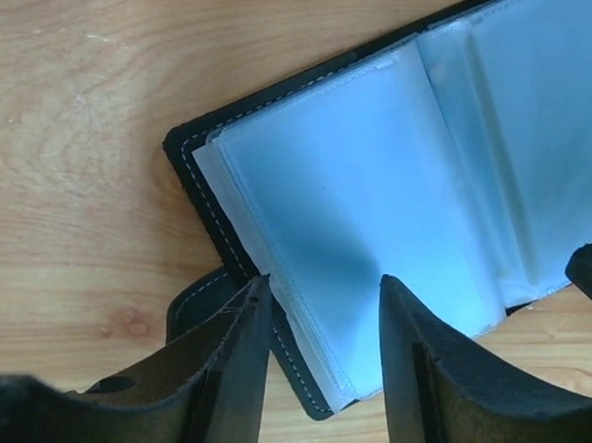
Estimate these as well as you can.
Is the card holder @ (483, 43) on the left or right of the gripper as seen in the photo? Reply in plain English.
The answer is right.
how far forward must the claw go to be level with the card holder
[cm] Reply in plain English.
4.7 cm or so.
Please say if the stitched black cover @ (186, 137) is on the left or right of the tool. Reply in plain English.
Hmm, left.
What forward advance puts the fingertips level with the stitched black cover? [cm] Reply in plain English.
I'd say 2.1 cm.
